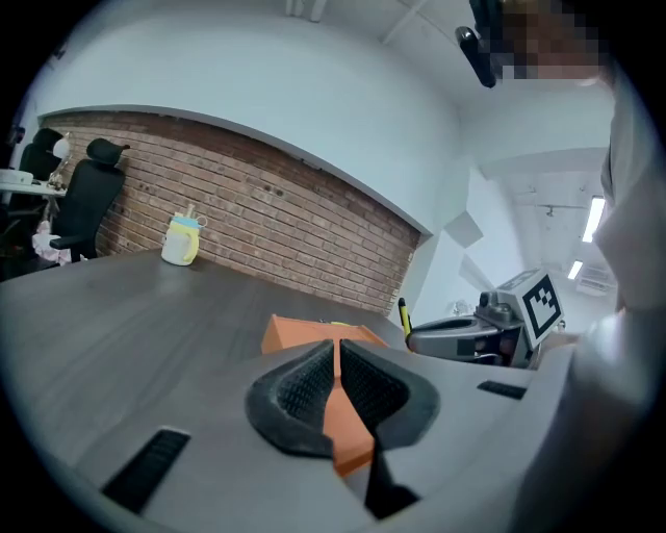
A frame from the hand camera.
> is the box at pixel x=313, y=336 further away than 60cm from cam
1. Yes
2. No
2. No
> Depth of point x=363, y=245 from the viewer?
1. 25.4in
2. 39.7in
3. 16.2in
2. 39.7in
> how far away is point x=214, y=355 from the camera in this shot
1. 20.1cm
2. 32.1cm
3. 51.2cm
1. 20.1cm
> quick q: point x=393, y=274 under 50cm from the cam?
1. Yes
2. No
2. No
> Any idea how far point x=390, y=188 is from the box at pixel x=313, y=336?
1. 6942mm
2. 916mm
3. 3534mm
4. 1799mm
2. 916mm
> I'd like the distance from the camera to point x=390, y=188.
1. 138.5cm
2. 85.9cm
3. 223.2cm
2. 85.9cm
